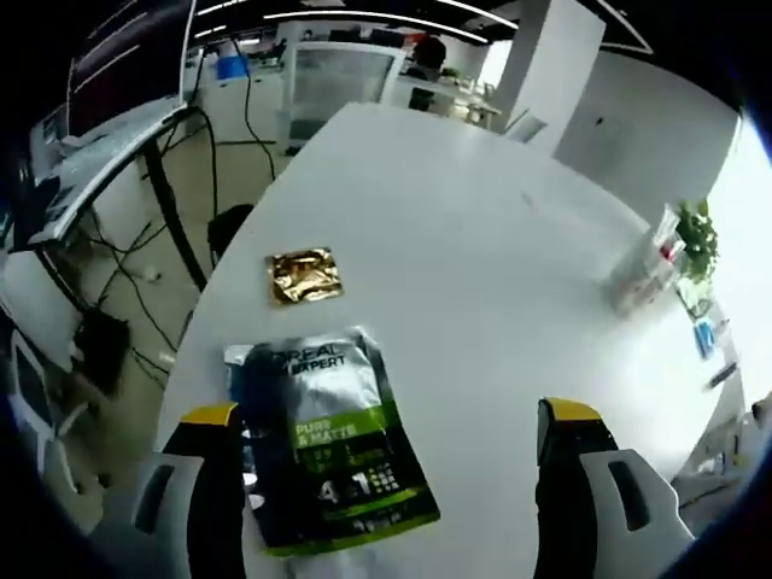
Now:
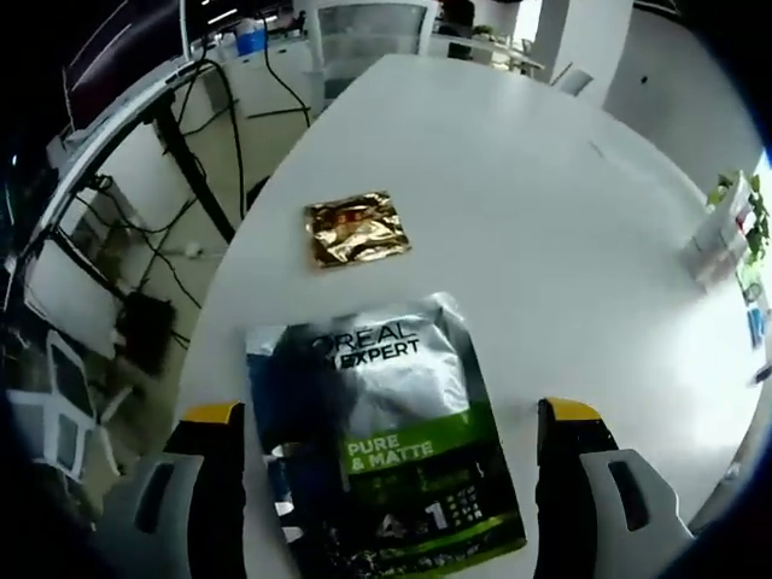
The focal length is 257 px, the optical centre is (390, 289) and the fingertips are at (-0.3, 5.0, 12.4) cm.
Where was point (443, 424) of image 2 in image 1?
[361, 414]
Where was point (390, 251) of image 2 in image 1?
[328, 294]
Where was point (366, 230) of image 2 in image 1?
[312, 278]
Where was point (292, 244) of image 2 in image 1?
[257, 284]
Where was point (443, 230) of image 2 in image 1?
[369, 279]
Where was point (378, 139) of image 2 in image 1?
[329, 197]
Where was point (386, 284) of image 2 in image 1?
[325, 318]
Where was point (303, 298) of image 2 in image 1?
[265, 325]
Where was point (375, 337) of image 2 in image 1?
[315, 353]
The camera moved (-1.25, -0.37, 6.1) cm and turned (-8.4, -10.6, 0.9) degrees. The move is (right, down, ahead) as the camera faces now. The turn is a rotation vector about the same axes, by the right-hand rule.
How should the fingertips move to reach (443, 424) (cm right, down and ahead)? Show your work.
Match in image 1: (361, 414)
Lens distortion: significant, but it mostly cancels in the depth
With the camera's turn undone = (361, 414) rotated by (8.4, 10.6, -0.9) degrees = (411, 370)
Parallax in y = 370 - 424 = -54 px
Pixels from centre = 370 - 289 = 81 px
Depth = (focal length * move down - pixels from centre * move ahead) / parallax = (257 * (-0.37) - 81 * 6.1) / (-54) = (-95.09 - 494.1) / (-54) = -589.19 / (-54) = 10.9 cm
Right of the camera: about 2.5 cm
Down from the camera: about 6.5 cm
From the fingertips = (right, down, depth) - fingertips = (2.5, 6.5, 10.9) - (-0.3, 5.0, 12.4) = (2.8, 1.5, -1.5) cm
Between the fingers? maybe
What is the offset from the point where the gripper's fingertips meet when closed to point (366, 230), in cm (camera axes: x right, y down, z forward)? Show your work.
Match in image 1: (312, 278)
Lens distortion: small
With the camera's turn undone = (312, 278) rotated by (8.4, 10.6, -0.9) degrees = (360, 242)
Parallax in y = 242 - 230 = 12 px
Pixels from centre = 242 - 289 = -47 px
Depth = (focal length * move down - pixels from centre * move ahead) / parallax = (257 * (-0.37) - (-47) * 6.1) / 12 = (-95.09 - (-286.7)) / 12 = 191.61 / 12 = 16.0 cm
Right of the camera = (x - centre x) * depth / focal length = (366 - 390) * 16.0 / 257 = -1.5 cm
Down from the camera = (y - centre y) * depth / focal length = (230 - 289) * 16.0 / 257 = -3.7 cm
From the fingertips = (right, down, depth) - fingertips = (-1.5, -3.7, 16.0) - (-0.3, 5.0, 12.4) = (-1.2, -8.7, 3.6) cm
Between the fingers? no
